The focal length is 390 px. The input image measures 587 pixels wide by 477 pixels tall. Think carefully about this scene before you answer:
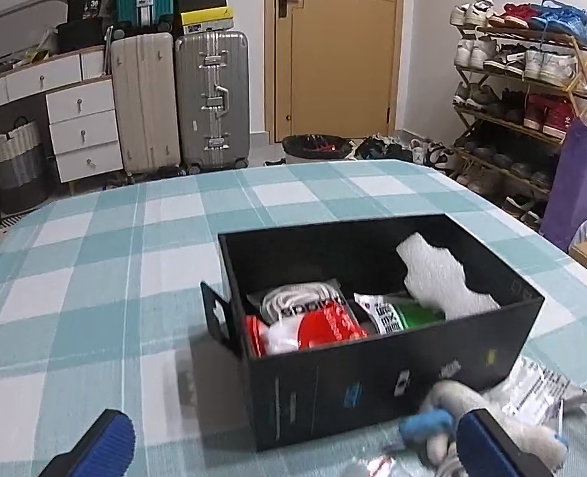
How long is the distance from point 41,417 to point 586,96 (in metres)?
1.802

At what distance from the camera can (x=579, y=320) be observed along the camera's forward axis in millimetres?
286

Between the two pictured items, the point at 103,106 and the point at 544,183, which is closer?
the point at 544,183

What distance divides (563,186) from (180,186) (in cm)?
133.6

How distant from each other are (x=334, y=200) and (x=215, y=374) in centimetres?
31.6

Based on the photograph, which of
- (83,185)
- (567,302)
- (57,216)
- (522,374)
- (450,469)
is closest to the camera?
(450,469)

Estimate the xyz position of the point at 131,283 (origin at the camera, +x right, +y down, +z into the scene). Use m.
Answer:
(-0.148, 0.037, 0.327)

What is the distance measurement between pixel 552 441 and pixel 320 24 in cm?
251.9

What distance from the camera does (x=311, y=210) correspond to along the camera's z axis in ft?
1.534

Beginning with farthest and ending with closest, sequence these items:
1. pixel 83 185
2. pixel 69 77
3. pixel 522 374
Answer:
pixel 83 185
pixel 69 77
pixel 522 374

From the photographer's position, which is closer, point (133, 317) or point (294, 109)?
point (133, 317)

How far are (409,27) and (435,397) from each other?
2.742 m

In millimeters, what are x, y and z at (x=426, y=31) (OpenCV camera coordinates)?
(856, -1408, 2187)

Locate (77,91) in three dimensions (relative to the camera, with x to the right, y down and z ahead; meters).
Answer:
(-1.016, -0.749, 1.547)

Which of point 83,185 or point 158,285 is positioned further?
point 83,185

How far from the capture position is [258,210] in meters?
0.468

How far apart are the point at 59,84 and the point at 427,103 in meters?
2.151

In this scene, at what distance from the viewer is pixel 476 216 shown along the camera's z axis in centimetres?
47.9

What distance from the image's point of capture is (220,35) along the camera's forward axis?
1.638 m

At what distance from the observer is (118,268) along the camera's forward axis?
35.0 cm

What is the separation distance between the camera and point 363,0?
216.5cm

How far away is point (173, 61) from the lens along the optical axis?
166.1cm

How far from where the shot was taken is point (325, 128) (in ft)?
8.373
